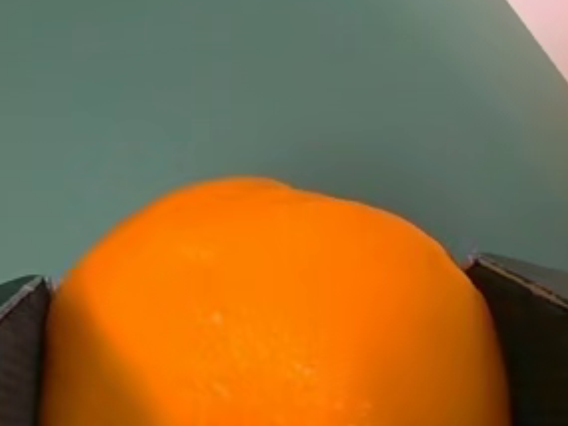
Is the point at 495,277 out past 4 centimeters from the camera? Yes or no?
yes
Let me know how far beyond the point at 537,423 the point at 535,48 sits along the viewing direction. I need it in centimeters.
roughly 10.1 centimeters
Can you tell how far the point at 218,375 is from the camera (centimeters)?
roughly 7.5 centimeters
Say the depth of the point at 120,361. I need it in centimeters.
roughly 7.8 centimeters
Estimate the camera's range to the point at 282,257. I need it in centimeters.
roughly 8.1 centimeters
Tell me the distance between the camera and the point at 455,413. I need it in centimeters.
roughly 7.9 centimeters
